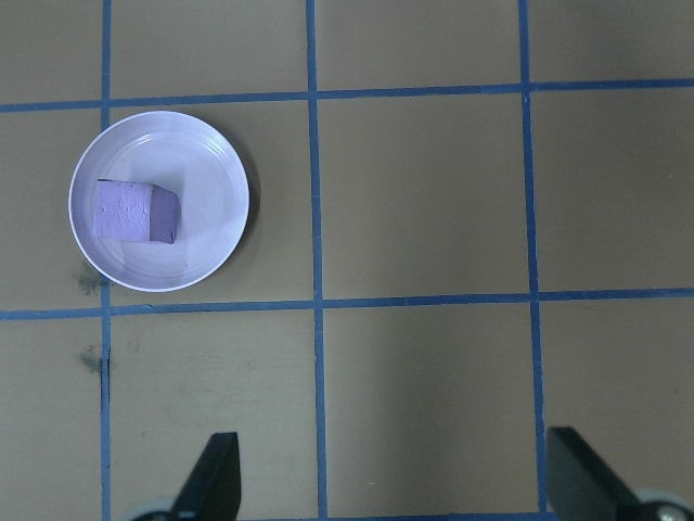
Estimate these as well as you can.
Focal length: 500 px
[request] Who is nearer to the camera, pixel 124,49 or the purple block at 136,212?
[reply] The purple block at 136,212
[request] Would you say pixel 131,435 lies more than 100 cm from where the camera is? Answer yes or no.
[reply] No
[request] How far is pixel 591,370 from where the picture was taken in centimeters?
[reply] 55.0 cm
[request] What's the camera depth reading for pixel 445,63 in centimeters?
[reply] 57.5 cm
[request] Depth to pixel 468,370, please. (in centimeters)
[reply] 55.3 cm
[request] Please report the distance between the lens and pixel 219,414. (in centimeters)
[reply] 55.7 cm
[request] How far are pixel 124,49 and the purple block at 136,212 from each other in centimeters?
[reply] 21.8 cm
